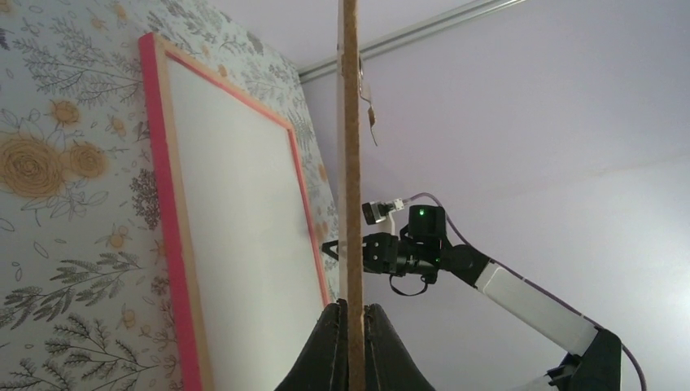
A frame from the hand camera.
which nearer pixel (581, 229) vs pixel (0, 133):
pixel (0, 133)
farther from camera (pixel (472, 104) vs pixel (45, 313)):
pixel (472, 104)
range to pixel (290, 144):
68 cm
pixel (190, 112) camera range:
41 cm
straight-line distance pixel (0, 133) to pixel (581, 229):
94 cm
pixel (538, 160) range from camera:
79 cm
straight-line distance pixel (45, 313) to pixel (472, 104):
82 cm
